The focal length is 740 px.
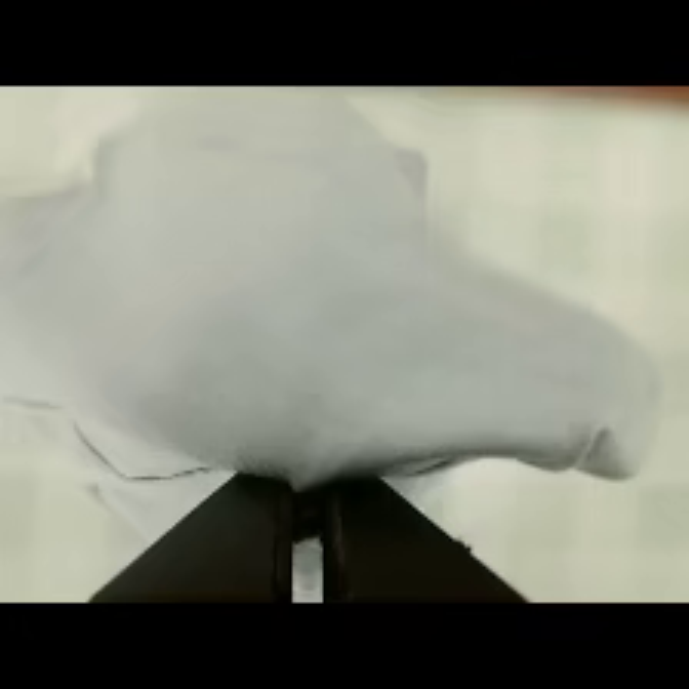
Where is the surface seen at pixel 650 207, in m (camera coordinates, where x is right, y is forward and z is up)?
(0.195, 0.437, 0.088)

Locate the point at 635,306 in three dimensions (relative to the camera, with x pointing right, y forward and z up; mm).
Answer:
(187, 440, 30)

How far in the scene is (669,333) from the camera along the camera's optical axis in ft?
1.46

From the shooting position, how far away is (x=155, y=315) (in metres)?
0.40

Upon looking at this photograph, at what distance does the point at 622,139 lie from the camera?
434 millimetres

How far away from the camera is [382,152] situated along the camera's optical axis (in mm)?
430

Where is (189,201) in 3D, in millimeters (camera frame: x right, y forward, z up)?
(-74, 413, 87)

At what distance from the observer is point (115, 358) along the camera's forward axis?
0.40 m

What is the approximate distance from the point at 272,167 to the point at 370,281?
0.09m

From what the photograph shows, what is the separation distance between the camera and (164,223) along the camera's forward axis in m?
0.41

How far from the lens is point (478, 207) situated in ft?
1.39

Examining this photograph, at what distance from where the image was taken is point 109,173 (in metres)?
0.41

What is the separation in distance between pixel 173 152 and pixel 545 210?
0.22 meters

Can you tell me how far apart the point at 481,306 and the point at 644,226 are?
0.11 meters

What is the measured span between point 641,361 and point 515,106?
16.7 centimetres

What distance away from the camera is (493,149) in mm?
424

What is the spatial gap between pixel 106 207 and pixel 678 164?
1.091ft

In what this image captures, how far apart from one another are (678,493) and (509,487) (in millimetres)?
108
